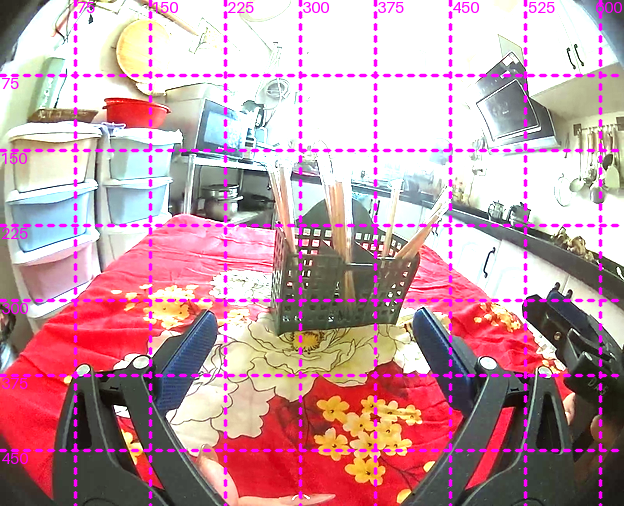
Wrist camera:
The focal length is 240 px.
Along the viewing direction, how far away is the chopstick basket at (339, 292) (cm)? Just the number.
27.0
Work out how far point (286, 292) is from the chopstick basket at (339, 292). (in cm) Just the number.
6.2
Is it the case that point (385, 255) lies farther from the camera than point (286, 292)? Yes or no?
Yes.
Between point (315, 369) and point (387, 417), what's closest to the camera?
point (387, 417)
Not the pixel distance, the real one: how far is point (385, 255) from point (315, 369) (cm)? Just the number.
19.3
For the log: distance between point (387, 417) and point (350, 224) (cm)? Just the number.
18.9
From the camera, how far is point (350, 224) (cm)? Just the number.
23.8
